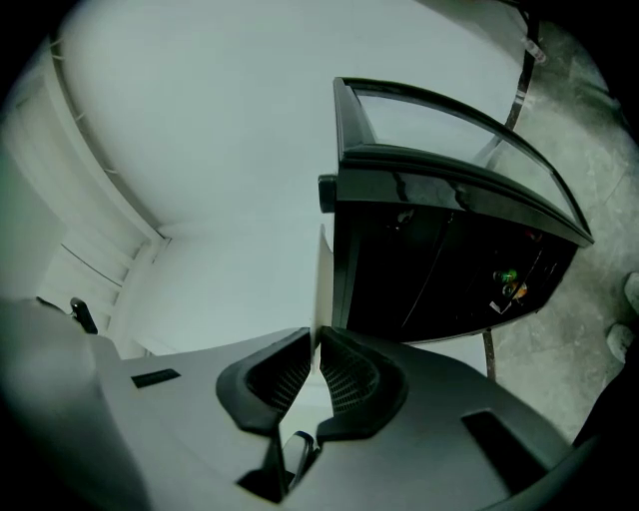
Query: What depth would a depth sensor at the camera report for the spot at pixel (301, 226)?
Result: Approximately 1.061m.
Query: the depth at the spot at pixel (352, 267)?
Result: I'd say 0.210m.
Query: How far into the scene is the spot at pixel (409, 342), counting from the camera?
Result: Estimated at 0.315m.
Query: What's the depth of the spot at pixel (216, 287) in this frame?
Result: Its depth is about 0.879m.
